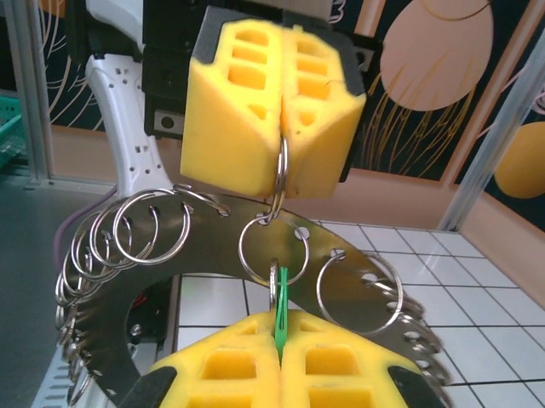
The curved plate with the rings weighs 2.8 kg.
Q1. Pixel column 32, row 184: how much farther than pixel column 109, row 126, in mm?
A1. 243 millimetres

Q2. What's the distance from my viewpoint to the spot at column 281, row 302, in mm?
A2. 82 millimetres

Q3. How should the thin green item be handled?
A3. Grip it gently but securely.

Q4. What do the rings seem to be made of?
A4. Shiny metal, possibly steel.

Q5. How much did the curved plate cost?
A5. The photo can't tell.

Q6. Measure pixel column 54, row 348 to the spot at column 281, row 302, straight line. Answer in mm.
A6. 422 millimetres

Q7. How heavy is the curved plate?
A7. The curved plate weighs 2.8 kg.

